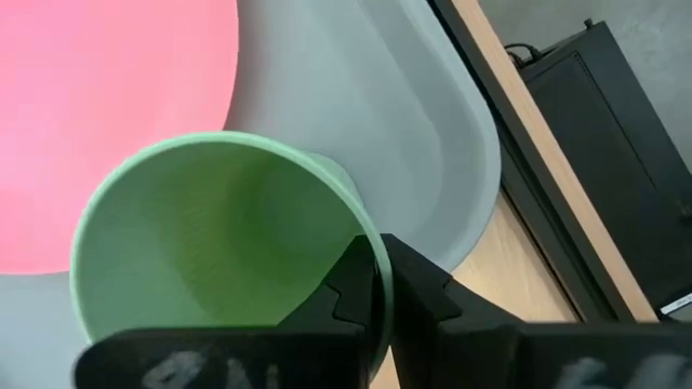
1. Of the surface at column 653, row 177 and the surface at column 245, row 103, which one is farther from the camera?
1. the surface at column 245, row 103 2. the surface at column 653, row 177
2.
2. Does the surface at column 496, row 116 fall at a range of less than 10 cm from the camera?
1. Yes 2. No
2.
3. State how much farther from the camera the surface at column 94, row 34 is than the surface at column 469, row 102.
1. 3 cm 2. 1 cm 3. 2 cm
1.
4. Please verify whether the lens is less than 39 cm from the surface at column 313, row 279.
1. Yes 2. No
1.
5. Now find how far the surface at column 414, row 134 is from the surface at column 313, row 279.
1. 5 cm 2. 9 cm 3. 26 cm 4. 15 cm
2.
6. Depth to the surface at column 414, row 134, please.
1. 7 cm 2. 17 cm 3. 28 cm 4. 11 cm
2.
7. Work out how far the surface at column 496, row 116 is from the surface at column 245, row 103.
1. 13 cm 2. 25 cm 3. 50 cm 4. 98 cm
1.
